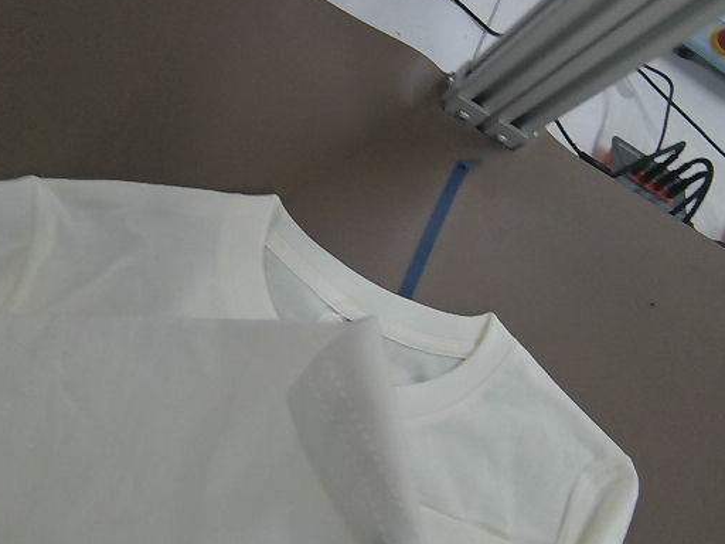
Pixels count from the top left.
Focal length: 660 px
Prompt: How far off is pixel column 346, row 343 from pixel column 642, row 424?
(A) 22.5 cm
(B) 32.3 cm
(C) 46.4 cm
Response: B

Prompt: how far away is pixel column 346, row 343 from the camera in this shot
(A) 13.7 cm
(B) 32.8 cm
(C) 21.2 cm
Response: C

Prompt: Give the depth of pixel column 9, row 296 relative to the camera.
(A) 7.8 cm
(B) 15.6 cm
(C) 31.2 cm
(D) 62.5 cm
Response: C

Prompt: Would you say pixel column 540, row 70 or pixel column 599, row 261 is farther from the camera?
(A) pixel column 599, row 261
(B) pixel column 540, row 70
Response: A

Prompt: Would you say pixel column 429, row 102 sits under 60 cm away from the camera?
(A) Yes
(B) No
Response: A

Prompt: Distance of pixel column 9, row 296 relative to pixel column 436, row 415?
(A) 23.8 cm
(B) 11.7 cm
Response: A

